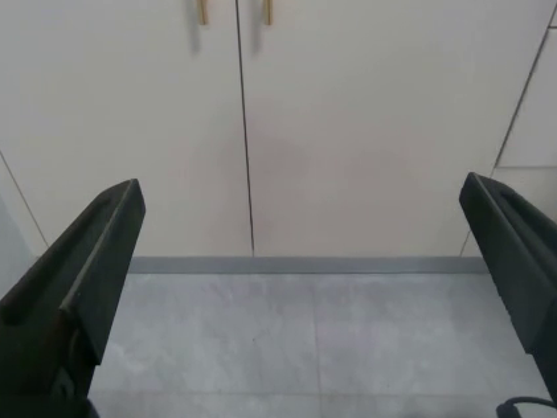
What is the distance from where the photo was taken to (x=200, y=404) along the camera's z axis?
2.544 feet

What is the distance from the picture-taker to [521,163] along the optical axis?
2.359 feet

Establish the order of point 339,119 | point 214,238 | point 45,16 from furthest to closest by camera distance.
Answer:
point 214,238
point 339,119
point 45,16

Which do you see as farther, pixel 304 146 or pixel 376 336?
pixel 376 336

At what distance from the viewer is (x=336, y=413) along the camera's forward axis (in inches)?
30.22

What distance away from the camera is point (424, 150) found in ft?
2.29

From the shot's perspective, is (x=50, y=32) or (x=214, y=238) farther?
(x=214, y=238)

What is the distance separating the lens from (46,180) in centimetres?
73.2

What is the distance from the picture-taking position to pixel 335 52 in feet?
1.94

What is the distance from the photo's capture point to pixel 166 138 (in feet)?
2.23

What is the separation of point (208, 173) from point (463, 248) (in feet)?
1.70

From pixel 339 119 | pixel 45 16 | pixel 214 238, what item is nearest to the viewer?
pixel 45 16

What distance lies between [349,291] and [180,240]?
0.38 metres

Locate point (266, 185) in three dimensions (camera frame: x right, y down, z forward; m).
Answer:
(-0.021, -0.040, 0.748)

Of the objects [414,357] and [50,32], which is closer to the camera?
[50,32]

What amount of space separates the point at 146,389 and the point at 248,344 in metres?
0.21

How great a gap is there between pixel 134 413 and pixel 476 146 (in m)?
0.74

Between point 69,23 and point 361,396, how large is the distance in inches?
29.93

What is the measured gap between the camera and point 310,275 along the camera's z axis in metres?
0.98

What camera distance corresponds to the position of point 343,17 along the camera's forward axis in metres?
0.56

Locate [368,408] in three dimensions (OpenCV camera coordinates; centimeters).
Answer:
(16.1, 35.7, 77.4)

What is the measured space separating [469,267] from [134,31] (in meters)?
0.82

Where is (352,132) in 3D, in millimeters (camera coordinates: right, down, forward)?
(115, -119, 677)
